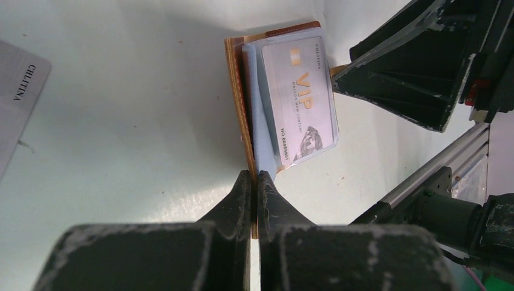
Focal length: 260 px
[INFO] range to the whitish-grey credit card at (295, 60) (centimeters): 18.2
